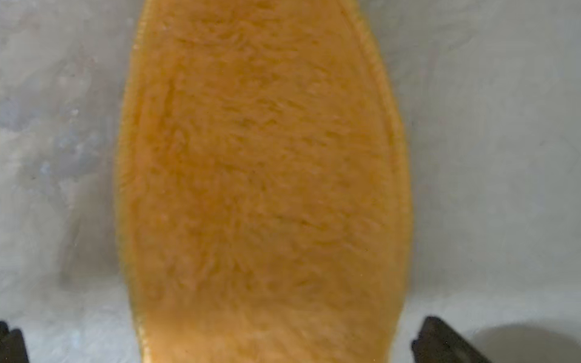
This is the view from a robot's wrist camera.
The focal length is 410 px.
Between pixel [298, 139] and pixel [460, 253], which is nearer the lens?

pixel [298, 139]

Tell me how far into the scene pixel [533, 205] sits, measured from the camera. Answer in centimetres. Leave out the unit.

13.9

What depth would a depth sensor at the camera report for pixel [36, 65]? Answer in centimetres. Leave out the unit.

10.1

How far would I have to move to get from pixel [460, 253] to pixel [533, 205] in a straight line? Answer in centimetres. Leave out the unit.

2.7

